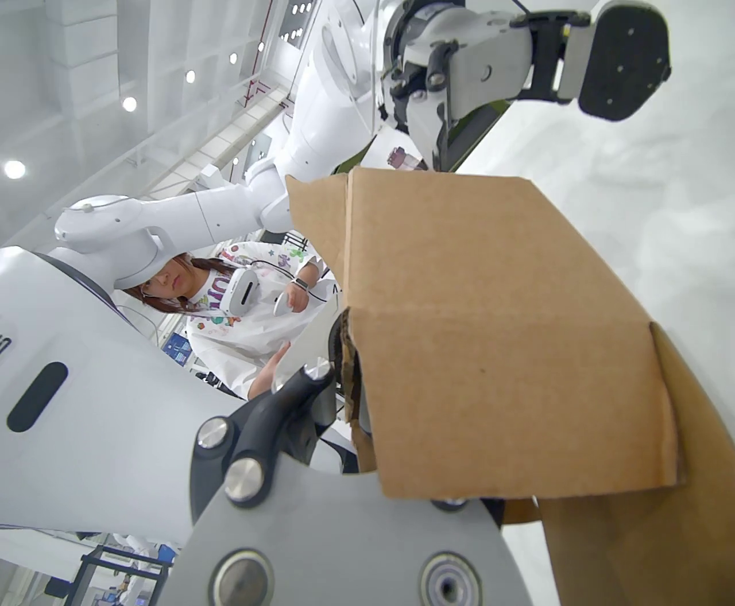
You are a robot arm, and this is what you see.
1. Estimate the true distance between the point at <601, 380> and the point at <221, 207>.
49.8 cm
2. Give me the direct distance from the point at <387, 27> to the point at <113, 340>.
42.6 cm
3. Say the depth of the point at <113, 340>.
31.3 cm
